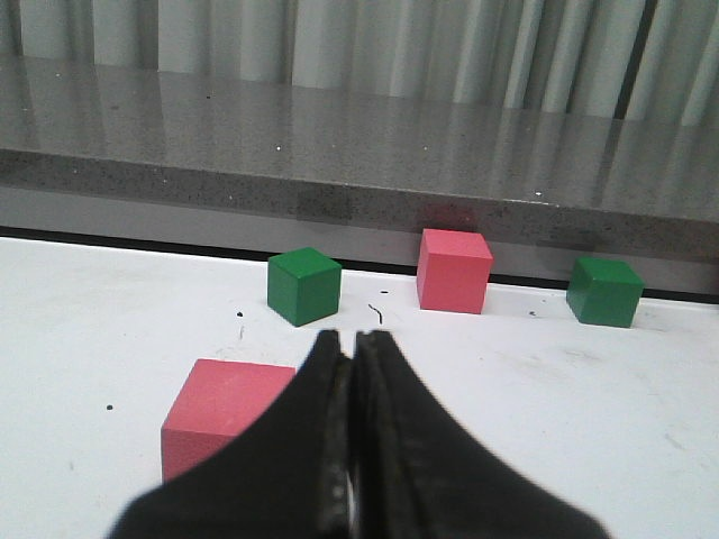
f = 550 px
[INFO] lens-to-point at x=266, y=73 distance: 114.9 cm
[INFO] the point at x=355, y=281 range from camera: 57.3 cm
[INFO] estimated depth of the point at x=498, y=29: 112.9 cm
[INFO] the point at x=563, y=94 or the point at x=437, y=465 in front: the point at x=437, y=465
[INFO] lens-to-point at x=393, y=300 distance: 54.4 cm
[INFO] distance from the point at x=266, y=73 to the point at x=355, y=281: 72.3 cm
